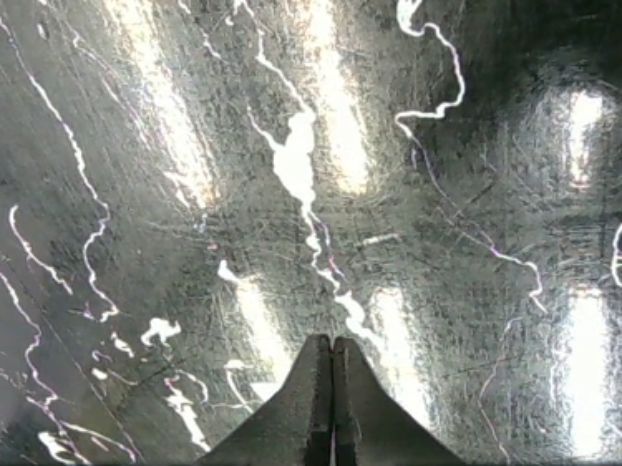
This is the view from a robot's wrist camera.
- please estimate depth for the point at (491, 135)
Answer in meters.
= 0.147
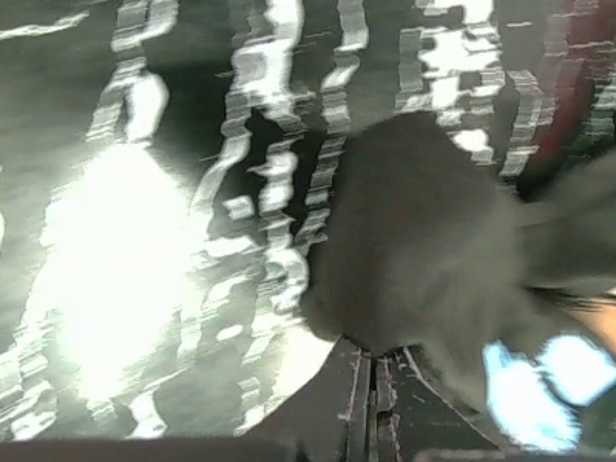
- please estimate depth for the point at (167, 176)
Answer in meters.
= 0.287
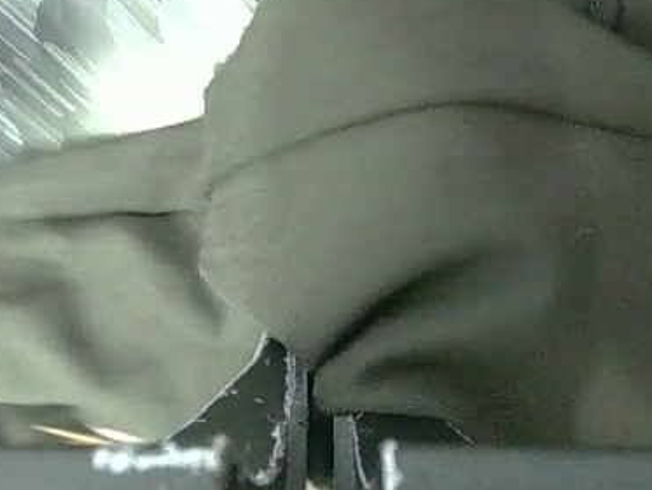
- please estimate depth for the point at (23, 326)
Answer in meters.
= 0.213
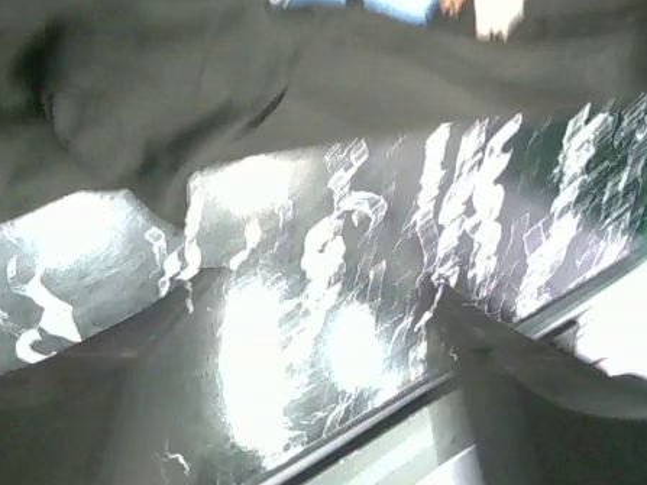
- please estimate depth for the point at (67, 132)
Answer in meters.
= 0.187
